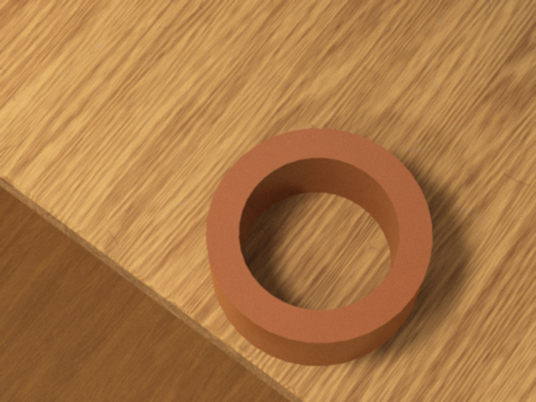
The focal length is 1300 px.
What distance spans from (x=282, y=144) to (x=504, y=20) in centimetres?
15.9

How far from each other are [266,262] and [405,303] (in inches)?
3.46

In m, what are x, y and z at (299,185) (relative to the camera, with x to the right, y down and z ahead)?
(0.016, -0.008, 0.659)

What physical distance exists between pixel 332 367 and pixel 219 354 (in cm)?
94.8

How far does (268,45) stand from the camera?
0.700 meters

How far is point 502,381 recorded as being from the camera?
0.636m

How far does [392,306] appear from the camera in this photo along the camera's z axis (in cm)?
60.0

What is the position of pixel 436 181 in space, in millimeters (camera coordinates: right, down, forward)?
(87, -10, 672)

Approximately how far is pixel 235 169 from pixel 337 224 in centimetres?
7.1

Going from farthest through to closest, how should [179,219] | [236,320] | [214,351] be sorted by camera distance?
[214,351] > [179,219] > [236,320]

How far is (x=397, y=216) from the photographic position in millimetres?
615

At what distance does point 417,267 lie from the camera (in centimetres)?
60.6

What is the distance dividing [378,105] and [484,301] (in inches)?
4.66

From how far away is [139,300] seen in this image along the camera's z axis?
1.602m

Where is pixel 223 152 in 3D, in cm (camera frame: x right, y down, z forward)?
(-2.3, -2.6, 67.9)

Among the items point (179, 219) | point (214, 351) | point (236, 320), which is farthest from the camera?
point (214, 351)

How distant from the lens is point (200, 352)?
1.579 meters

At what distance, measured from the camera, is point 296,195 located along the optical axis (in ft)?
2.199

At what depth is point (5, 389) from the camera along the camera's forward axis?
1565 mm

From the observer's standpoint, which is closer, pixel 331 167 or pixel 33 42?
pixel 331 167

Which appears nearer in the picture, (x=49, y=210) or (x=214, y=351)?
(x=49, y=210)

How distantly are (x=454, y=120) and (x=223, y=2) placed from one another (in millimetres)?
141
